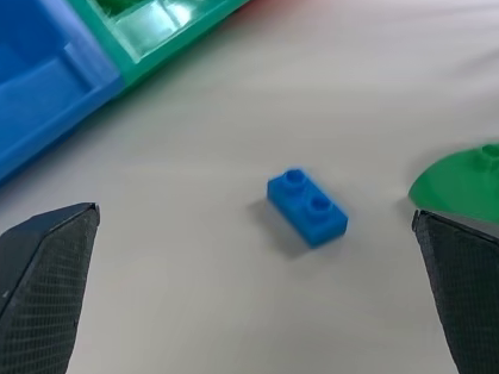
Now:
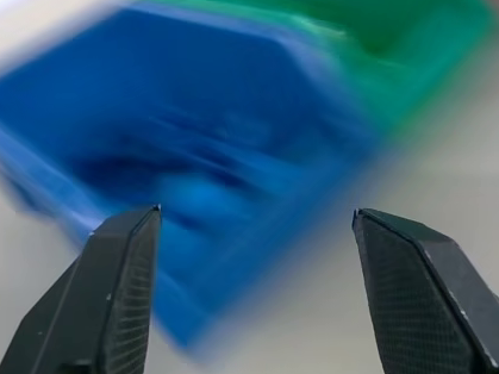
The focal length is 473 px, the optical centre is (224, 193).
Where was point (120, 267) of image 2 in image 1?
on the gripper
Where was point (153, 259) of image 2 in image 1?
on the gripper
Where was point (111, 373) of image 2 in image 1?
on the gripper
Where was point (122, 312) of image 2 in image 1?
on the gripper
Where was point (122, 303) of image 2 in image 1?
on the gripper
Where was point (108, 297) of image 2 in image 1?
on the gripper
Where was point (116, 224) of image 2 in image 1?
on the gripper
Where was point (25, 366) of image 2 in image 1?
on the gripper
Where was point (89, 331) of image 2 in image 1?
on the gripper
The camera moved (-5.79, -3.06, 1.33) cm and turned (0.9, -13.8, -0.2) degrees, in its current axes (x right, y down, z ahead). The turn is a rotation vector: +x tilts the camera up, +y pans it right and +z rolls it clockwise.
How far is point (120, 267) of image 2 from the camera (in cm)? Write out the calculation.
Match in image 1: it moves with the camera, so can't triangulate
Depth ≈ 7.0 cm
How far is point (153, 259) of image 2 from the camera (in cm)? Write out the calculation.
Match in image 1: it moves with the camera, so can't triangulate
Depth ≈ 9.0 cm
